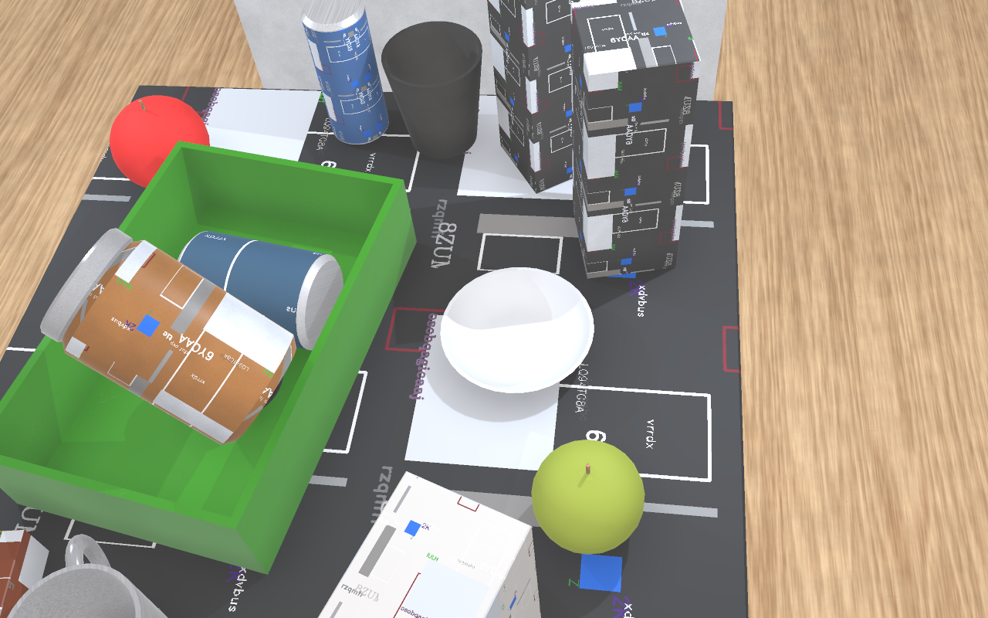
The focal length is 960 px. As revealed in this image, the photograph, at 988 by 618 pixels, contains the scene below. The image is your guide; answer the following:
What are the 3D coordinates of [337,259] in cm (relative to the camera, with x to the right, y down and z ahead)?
(-13.0, -4.2, 80.3)

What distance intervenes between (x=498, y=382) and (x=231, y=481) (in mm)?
205

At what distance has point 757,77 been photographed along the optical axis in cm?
202.5

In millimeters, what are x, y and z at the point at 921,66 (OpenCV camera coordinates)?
(892, -507, 2009)

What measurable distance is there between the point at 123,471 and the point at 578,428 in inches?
13.04

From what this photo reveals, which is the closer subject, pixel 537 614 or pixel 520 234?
pixel 537 614

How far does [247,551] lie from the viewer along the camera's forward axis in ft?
2.027

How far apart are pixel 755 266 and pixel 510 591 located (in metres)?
1.343

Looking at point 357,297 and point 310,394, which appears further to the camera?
point 357,297

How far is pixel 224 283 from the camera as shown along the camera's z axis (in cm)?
70.8

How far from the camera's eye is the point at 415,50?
84.7 centimetres

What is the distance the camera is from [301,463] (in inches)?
26.18

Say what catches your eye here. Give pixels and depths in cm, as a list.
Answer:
- can (346, 69): 81.2 cm
- cup (438, 106): 80.5 cm

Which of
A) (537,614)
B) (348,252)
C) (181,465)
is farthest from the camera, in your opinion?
(348,252)

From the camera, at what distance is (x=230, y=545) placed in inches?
24.33

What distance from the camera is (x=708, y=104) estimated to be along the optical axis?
884 millimetres

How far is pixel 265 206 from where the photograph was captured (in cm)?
82.5

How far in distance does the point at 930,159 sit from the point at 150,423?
5.316ft
